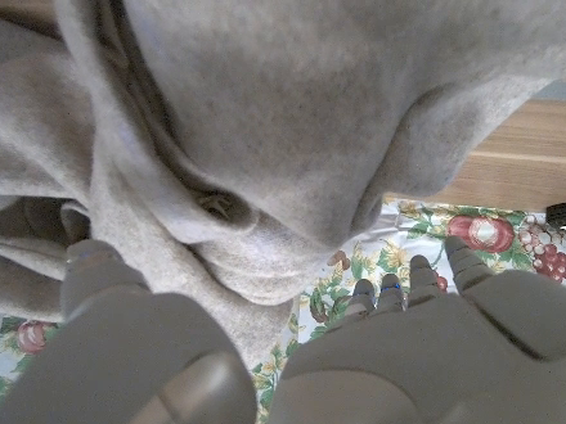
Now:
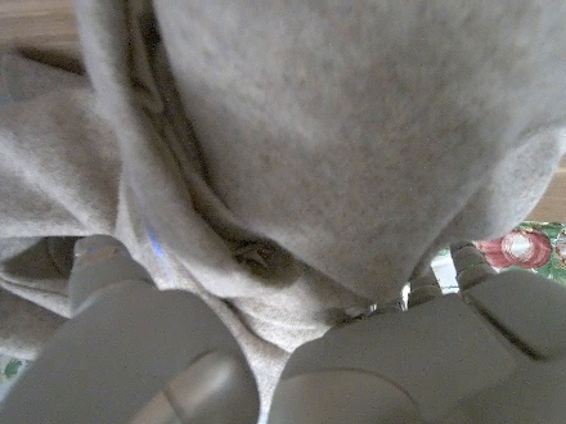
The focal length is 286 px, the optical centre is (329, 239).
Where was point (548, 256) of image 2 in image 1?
[511, 241]
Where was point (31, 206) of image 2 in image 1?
[6, 165]
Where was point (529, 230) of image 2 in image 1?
[494, 217]
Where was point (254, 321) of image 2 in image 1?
[218, 270]
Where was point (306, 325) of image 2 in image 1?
[265, 273]
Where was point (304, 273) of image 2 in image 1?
[260, 221]
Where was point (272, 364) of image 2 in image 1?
[235, 311]
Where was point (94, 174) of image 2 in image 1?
[69, 136]
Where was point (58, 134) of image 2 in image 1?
[33, 95]
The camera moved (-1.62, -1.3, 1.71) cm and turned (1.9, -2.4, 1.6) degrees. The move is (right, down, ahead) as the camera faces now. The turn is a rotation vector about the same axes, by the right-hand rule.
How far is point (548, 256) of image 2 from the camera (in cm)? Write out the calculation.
Match in image 1: (511, 241)
Lens distortion: small
Without the rotation = (511, 241) rotated by (-1.9, 2.4, -1.6) degrees = (529, 245)
Shift in x = 529 − 548 = -19 px
Pixels from centre = 529 − 329 = 200 px
Depth = (focal length × move right − pixels from centre × move ahead) / shift = (286 × (-1.62) − 200 × 1.71) / (-19) = (-463.32 − 342) / (-19) = -805.32 / (-19) = 42.4 cm
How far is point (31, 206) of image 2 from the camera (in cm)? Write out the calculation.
Match in image 1: (6, 165)
Lens distortion: small, but non-square pixels can throw off triangulation
Estimated depth ≈ 17.1 cm
